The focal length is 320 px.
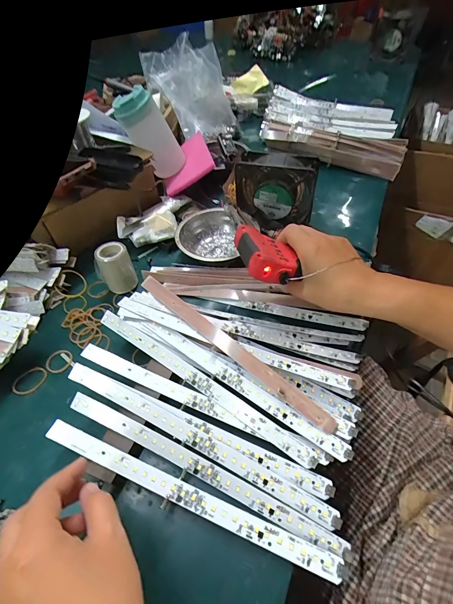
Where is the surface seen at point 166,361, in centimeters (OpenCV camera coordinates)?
(-6.9, 6.9, 36.3)

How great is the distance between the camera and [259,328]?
0.392 meters

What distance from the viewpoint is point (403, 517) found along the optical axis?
358 mm

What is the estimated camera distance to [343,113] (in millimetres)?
738

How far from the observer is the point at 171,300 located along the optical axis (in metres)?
0.400

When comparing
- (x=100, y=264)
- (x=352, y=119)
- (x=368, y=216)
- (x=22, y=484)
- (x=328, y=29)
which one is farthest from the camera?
(x=328, y=29)

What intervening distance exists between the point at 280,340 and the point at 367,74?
116.5 centimetres

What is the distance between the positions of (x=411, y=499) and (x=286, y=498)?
0.183 meters

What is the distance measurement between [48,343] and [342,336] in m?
0.374

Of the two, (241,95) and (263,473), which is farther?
(241,95)

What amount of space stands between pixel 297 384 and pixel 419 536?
18.0 cm

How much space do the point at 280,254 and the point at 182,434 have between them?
21.7cm

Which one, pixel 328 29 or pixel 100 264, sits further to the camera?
pixel 328 29

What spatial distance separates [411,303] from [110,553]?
0.323 m

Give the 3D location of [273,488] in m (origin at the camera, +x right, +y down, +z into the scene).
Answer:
(0.044, 0.172, 0.292)

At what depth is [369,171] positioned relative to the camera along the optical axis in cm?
65.0

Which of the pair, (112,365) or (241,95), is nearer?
(112,365)

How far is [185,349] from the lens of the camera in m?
0.370

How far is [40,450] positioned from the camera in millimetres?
326

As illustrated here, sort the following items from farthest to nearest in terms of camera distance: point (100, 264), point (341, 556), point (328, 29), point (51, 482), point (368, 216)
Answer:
1. point (328, 29)
2. point (368, 216)
3. point (100, 264)
4. point (341, 556)
5. point (51, 482)

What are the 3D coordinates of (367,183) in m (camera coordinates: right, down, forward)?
(0.290, -0.244, 0.649)

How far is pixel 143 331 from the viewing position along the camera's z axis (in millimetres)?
381

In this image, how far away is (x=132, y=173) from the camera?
1.639ft
